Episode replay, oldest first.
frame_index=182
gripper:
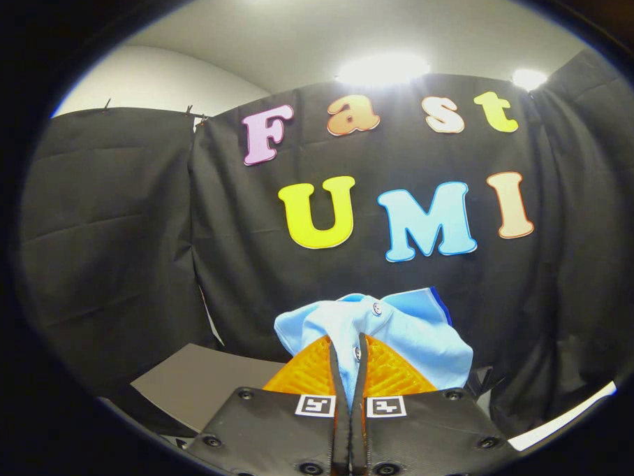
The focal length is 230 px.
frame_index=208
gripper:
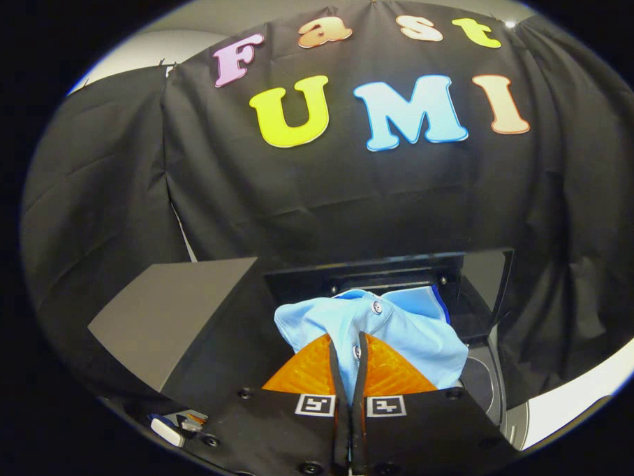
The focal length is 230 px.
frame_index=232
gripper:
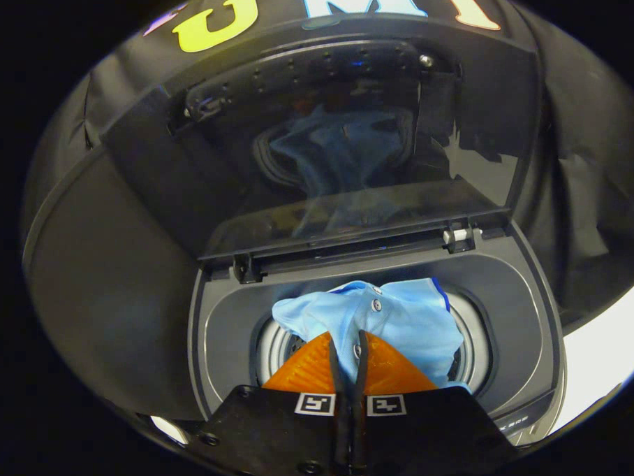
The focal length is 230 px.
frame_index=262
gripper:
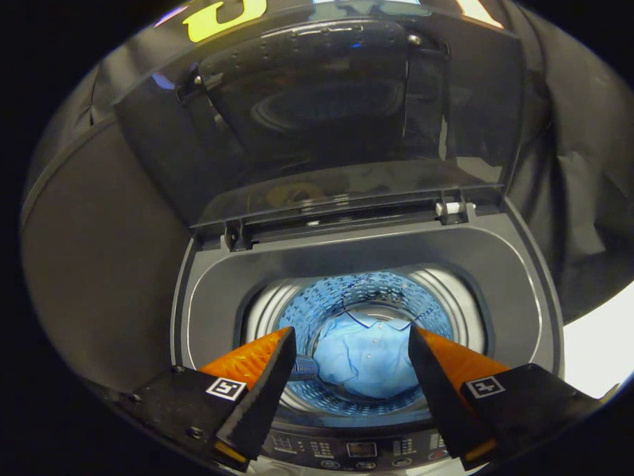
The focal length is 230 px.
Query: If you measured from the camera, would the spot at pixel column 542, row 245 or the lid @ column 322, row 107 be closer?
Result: Of the spot at pixel column 542, row 245 and the lid @ column 322, row 107, the one in front from the camera's view is the lid @ column 322, row 107.
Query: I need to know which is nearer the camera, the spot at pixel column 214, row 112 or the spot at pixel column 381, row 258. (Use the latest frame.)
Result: Between the spot at pixel column 214, row 112 and the spot at pixel column 381, row 258, the one more in the foreground is the spot at pixel column 214, row 112.
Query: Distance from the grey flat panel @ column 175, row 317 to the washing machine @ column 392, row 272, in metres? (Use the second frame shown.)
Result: Measured in 3D, the distance from the washing machine @ column 392, row 272 to the grey flat panel @ column 175, row 317 is 0.324 m.
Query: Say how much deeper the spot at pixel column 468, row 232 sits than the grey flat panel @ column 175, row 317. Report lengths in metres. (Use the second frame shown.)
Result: The front-to-back separation from the grey flat panel @ column 175, row 317 back to the spot at pixel column 468, row 232 is 0.401 m.
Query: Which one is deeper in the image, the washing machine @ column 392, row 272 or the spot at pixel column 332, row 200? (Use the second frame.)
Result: Of the spot at pixel column 332, row 200 and the washing machine @ column 392, row 272, the one with the larger depth is the spot at pixel column 332, row 200.
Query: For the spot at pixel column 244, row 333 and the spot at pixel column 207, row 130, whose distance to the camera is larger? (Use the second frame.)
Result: For the spot at pixel column 244, row 333 versus the spot at pixel column 207, row 130, the deeper object is the spot at pixel column 207, row 130.
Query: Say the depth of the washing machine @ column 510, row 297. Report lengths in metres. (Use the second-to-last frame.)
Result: From the lens, the washing machine @ column 510, row 297 is about 0.147 m away.
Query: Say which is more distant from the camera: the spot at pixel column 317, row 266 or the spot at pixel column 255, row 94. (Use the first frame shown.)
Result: Of the two, the spot at pixel column 317, row 266 and the spot at pixel column 255, row 94, the farther is the spot at pixel column 255, row 94.
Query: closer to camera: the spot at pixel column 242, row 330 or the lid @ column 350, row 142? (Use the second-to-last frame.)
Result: From the camera's viewpoint, the closer of the spot at pixel column 242, row 330 and the lid @ column 350, row 142 is the lid @ column 350, row 142.
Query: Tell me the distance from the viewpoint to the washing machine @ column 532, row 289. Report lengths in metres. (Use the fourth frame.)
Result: The estimated depth of the washing machine @ column 532, row 289 from the camera is 0.116 m.
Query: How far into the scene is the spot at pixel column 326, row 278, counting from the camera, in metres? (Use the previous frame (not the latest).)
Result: The camera is separated from the spot at pixel column 326, row 278 by 0.203 m.
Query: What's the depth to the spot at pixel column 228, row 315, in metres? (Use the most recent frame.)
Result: The distance between the camera and the spot at pixel column 228, row 315 comes out to 0.248 m.
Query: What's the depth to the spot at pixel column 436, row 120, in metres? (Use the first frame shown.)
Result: The range from the camera to the spot at pixel column 436, row 120 is 0.712 m.
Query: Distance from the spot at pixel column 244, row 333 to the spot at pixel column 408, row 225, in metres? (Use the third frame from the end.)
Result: As the crow flies, the spot at pixel column 408, row 225 to the spot at pixel column 244, row 333 is 0.644 m.
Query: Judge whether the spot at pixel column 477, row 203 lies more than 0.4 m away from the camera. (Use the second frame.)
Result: yep
